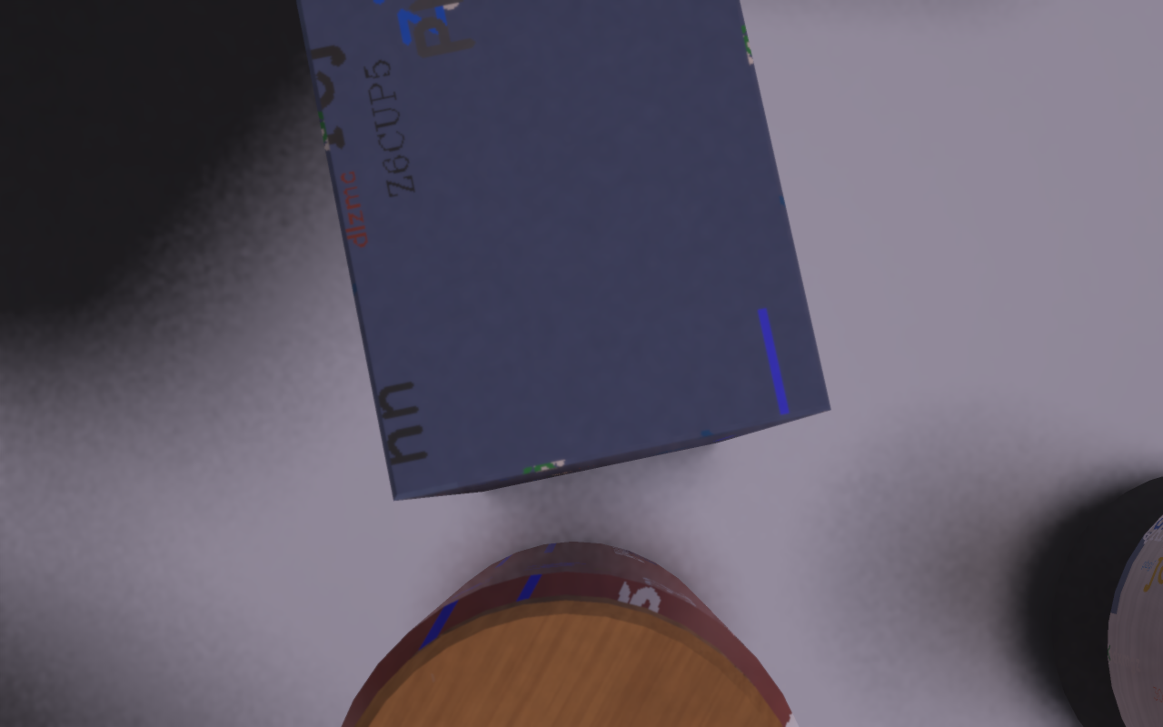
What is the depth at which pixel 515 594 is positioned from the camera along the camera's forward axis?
0.241 meters

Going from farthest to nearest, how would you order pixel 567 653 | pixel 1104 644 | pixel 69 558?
pixel 69 558 → pixel 1104 644 → pixel 567 653

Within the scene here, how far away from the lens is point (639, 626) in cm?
22.3

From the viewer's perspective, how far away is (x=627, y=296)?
7.93 inches

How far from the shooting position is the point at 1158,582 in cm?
31.0

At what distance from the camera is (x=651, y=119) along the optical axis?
0.204 meters

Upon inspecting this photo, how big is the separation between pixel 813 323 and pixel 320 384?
0.448 ft

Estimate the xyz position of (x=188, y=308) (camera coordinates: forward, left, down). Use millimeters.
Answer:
(378, 108, -15)

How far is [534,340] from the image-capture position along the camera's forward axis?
201mm

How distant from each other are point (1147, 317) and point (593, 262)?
0.765 feet

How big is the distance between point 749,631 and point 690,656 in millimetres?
152

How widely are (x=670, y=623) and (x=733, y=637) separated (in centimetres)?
2.2

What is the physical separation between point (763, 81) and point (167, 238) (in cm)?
17.2

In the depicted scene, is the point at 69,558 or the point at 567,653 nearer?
the point at 567,653

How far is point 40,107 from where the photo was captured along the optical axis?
15.07 inches

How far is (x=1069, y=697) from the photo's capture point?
1.197 feet

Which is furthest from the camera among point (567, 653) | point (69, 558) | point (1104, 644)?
point (69, 558)

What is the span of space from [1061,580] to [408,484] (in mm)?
233

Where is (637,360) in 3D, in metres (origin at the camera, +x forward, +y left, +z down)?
(0.201, -0.008, 0.000)

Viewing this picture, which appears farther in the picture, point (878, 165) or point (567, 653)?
point (878, 165)

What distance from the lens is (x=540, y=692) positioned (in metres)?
0.222

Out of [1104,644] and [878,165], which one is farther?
[878,165]

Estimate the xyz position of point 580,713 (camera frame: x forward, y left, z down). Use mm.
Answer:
(222, 0, 57)
